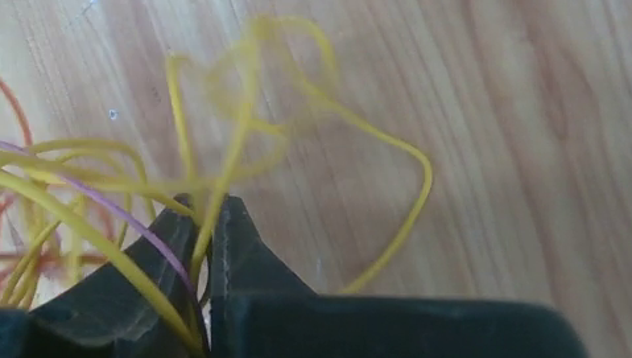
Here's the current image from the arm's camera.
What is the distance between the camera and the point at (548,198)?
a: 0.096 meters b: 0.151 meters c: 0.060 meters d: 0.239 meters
b: 0.151 meters
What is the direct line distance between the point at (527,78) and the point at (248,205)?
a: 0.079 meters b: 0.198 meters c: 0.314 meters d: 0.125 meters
a: 0.079 meters
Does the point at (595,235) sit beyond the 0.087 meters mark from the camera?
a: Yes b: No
a: Yes
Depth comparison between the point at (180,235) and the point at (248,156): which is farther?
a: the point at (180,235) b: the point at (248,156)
b: the point at (248,156)
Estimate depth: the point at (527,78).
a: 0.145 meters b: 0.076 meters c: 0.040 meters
a: 0.145 meters
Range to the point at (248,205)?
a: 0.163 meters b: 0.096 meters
a: 0.163 meters
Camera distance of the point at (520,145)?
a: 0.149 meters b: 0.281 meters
a: 0.149 meters
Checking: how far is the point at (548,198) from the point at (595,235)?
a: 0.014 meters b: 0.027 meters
a: 0.014 meters
